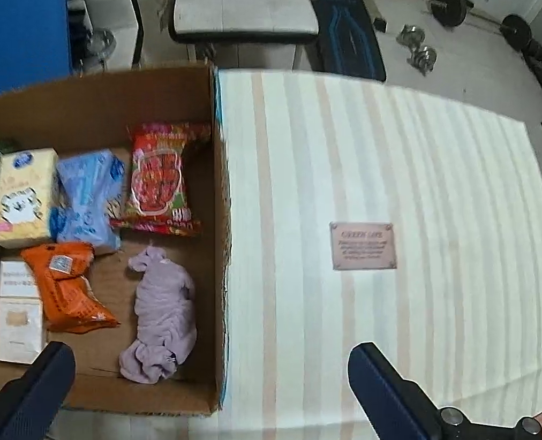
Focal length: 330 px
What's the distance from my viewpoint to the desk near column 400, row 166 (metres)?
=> 0.364m
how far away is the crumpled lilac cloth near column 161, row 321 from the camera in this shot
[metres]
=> 0.230m
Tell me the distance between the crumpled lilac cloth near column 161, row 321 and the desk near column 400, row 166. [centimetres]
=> 30.4cm
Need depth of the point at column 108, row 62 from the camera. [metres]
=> 0.708m
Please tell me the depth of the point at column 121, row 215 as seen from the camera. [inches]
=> 11.3in
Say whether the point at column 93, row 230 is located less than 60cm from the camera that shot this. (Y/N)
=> Y
